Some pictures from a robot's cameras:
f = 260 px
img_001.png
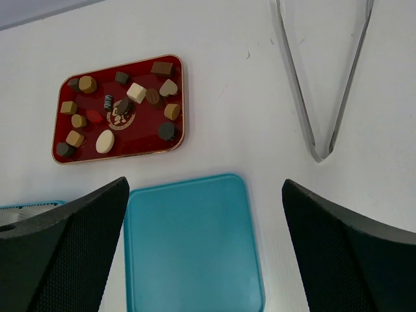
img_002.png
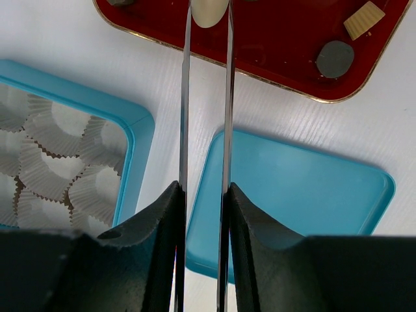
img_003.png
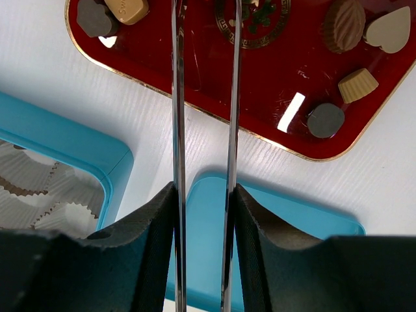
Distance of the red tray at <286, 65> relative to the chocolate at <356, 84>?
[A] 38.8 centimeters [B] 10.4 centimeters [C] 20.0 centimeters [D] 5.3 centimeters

[D] 5.3 centimeters

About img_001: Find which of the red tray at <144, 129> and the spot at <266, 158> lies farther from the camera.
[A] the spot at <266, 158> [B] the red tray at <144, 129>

[B] the red tray at <144, 129>

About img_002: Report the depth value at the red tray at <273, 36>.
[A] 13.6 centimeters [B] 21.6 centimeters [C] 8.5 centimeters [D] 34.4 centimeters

[B] 21.6 centimeters

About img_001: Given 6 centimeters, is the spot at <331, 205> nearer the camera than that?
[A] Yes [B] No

[B] No

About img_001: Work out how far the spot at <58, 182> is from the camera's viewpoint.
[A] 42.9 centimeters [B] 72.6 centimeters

[A] 42.9 centimeters

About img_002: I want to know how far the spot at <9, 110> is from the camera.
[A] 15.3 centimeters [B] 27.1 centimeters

[B] 27.1 centimeters

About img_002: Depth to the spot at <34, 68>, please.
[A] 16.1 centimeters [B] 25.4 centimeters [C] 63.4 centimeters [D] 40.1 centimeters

[B] 25.4 centimeters

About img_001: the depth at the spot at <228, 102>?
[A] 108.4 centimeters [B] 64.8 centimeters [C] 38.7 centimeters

[C] 38.7 centimeters

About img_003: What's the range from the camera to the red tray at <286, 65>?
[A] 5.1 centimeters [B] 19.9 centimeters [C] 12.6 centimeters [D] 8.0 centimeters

[B] 19.9 centimeters

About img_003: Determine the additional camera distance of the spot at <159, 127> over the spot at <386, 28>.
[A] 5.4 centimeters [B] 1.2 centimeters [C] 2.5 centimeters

[A] 5.4 centimeters

